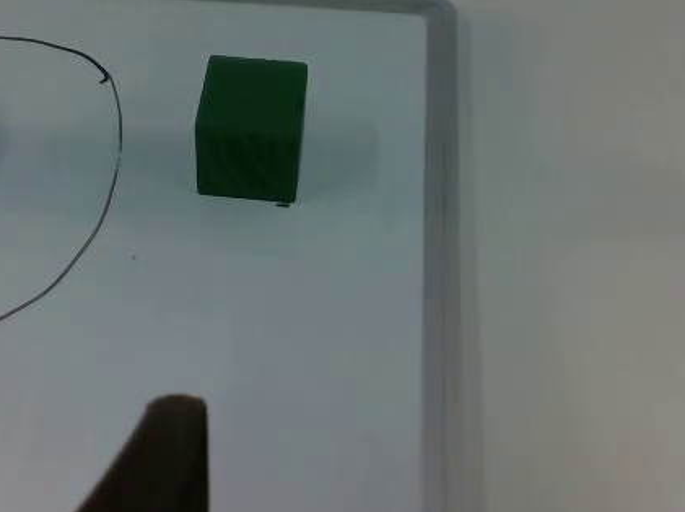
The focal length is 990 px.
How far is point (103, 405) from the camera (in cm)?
41.4
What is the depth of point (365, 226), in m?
0.475
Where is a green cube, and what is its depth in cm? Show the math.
Location: (254, 99)
Endpoints: (242, 196), (256, 59)
Size in pixels = √((256 − 242)² + (196 − 59)²) = 138 px
Physical size ≈ 6.7 cm
Depth = focal length × physical size / size in pixels = 990 × 6.7 / 138 = 48.1 cm
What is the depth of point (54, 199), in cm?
49.0
